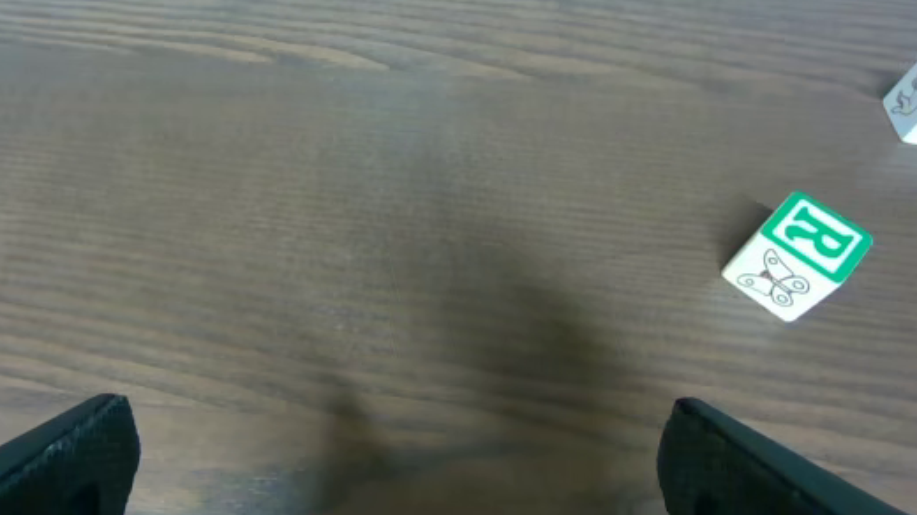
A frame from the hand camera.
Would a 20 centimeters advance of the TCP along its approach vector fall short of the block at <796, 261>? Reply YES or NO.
NO.
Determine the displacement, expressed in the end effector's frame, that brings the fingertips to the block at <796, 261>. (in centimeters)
The gripper should go 14.0 centimeters right, 2.6 centimeters down and 10.1 centimeters forward.
